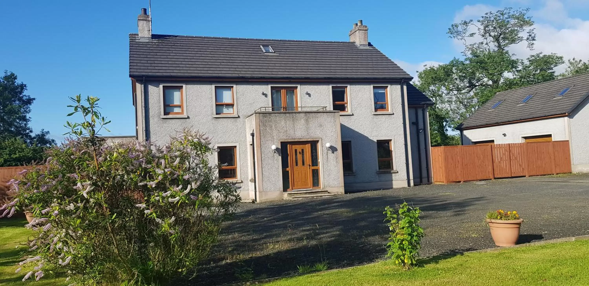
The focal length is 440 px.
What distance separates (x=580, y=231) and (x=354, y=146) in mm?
13011

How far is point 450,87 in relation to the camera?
44688 millimetres

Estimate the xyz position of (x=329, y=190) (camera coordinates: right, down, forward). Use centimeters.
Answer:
(154, 208, 1902)

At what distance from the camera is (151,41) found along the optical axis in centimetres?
2138

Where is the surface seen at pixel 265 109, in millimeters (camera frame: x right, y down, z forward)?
(-1355, -1546, 20266)

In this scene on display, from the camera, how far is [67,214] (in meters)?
5.18

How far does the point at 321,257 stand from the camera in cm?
775

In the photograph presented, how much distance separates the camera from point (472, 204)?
13680 mm

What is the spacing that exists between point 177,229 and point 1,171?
578 inches

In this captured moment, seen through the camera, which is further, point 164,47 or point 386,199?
point 164,47

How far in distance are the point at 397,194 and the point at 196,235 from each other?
13.2 metres

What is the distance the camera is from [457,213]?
12000 mm

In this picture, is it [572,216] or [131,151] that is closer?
[131,151]

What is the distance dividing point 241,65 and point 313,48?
4.87m

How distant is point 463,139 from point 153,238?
30.9m

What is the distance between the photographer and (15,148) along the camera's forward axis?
19.2 m

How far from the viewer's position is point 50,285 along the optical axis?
21.6ft

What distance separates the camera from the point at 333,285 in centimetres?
577

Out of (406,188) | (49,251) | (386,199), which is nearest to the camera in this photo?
(49,251)

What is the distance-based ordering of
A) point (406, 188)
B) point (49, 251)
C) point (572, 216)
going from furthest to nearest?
point (406, 188), point (572, 216), point (49, 251)

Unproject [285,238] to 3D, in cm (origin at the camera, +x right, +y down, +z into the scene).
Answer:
(-20, 208, 953)

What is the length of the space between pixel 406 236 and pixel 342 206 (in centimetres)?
875

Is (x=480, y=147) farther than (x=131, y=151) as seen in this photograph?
Yes
